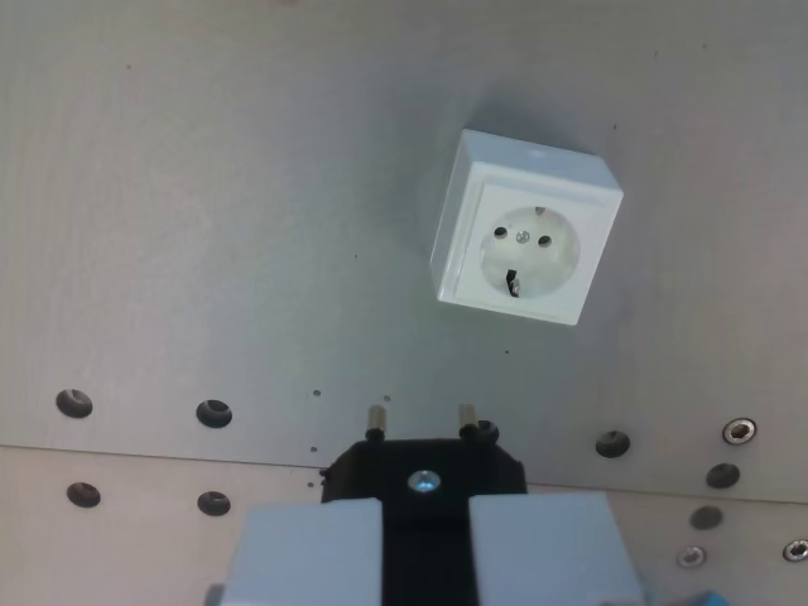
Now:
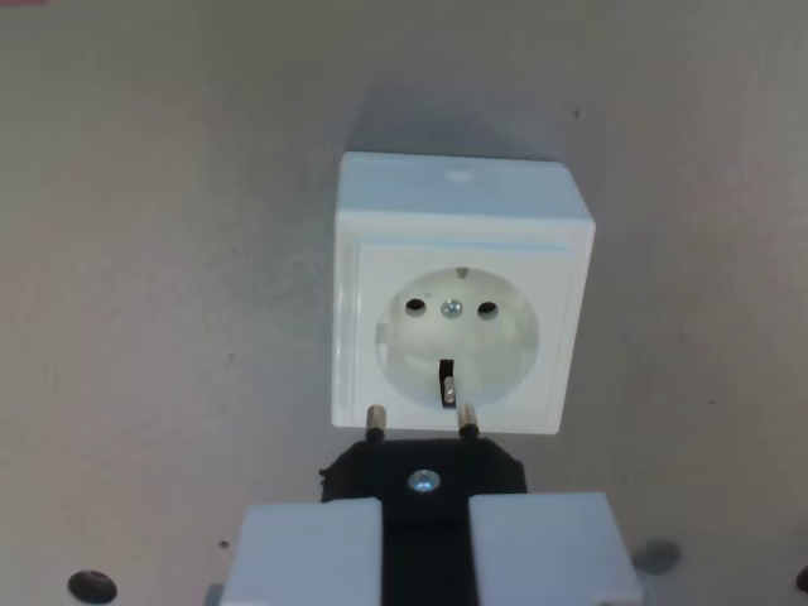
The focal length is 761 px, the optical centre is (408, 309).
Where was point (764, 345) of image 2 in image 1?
[709, 299]
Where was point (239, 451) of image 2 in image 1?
[345, 325]
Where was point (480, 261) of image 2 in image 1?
[553, 205]
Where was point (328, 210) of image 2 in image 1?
[444, 165]
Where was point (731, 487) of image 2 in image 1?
[673, 399]
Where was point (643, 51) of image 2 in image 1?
[662, 94]
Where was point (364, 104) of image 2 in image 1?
[482, 100]
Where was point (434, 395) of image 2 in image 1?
[506, 288]
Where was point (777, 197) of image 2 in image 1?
[731, 200]
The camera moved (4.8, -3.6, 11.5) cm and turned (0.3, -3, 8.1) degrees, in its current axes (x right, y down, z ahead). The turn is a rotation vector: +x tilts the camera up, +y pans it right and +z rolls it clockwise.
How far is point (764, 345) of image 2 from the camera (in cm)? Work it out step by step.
In image 1: (709, 299)
Lens distortion: small
With the camera's turn undone = (709, 299) rotated by (-0.3, 3, -8.1) degrees = (752, 257)
Parallax in y = 257 - 345 = -88 px
Pixels from centre = 257 - 309 = -52 px
Depth = (focal length · move down - pixels from centre · move ahead) / parallax = (761 · (-3.6) - (-52) · 11.5) / (-88) = (-2739.6 - (-598)) / (-88) = -2141.6 / (-88) = 24.3 cm
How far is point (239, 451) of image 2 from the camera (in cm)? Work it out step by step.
In image 1: (345, 325)
Lens distortion: small
With the camera's turn undone = (345, 325) rotated by (-0.3, 3, -8.1) degrees = (388, 335)
Parallax in x = 388 - 239 = 149 px
Pixels from centre = 388 - 408 = -20 px
Depth = (focal length · move right - pixels from centre · move ahead) / parallax = (761 · 4.8 - (-20) · 11.5) / 149 = (3652.8 - (-230)) / 149 = 3882.8 / 149 = 26.1 cm
